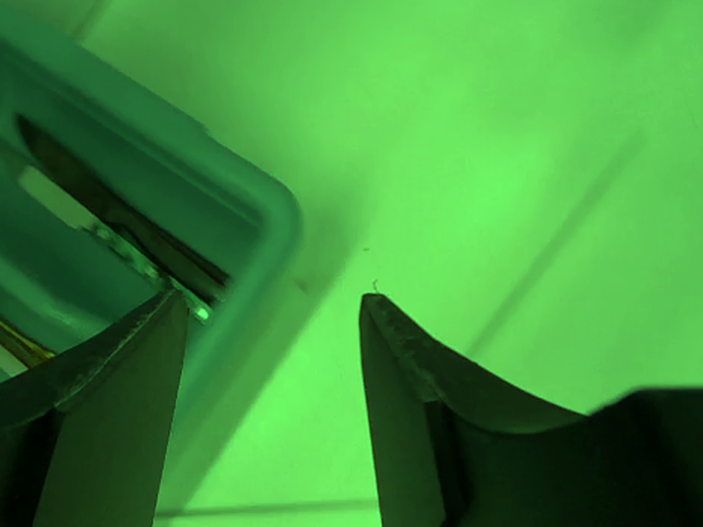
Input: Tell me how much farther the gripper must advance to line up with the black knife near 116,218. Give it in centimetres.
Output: 19.2 centimetres
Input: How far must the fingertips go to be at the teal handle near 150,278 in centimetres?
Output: 27.2 centimetres
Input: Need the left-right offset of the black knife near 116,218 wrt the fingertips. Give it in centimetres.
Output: Left 11.9 centimetres
